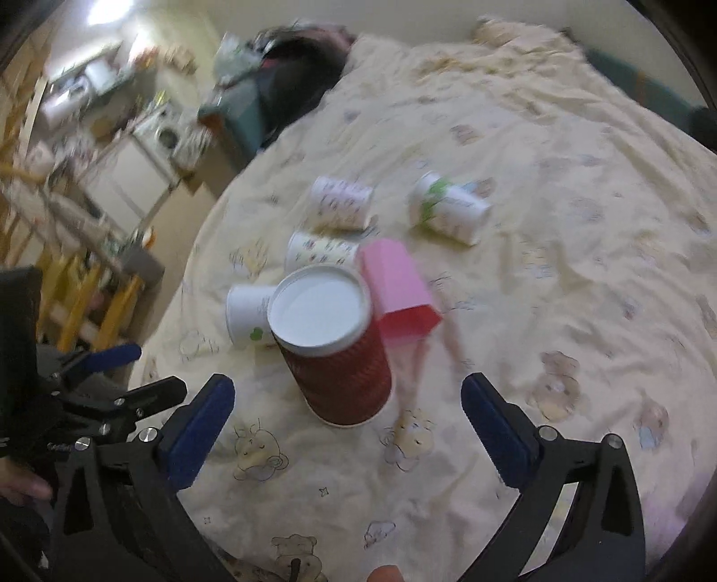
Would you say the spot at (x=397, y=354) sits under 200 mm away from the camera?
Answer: No.
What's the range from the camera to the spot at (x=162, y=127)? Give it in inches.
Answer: Somewhere near 74.5 in.
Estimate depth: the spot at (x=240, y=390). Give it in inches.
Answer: Approximately 10.2 in.
